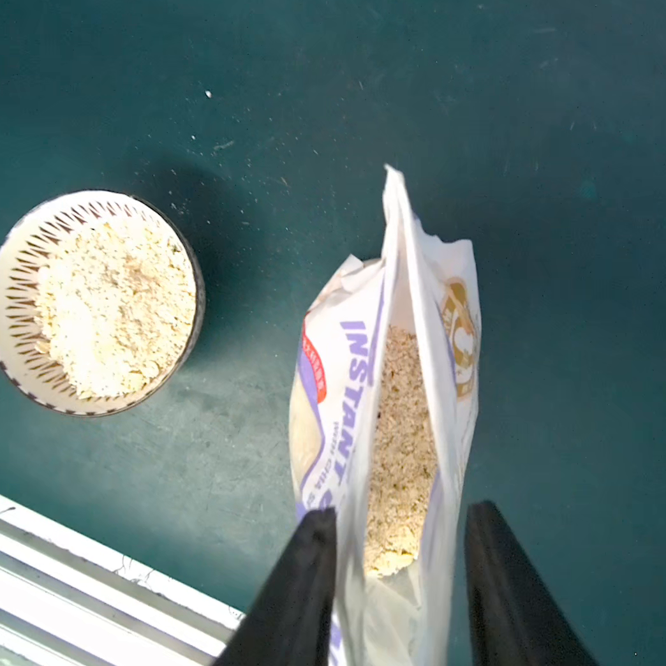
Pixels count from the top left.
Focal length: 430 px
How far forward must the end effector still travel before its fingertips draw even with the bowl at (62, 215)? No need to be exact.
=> 17 centimeters
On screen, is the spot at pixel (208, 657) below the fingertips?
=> yes
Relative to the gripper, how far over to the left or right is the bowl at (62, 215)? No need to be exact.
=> left by 18 centimeters
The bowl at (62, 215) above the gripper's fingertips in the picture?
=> yes
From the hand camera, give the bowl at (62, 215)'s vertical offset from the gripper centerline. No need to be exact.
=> up by 2 centimeters
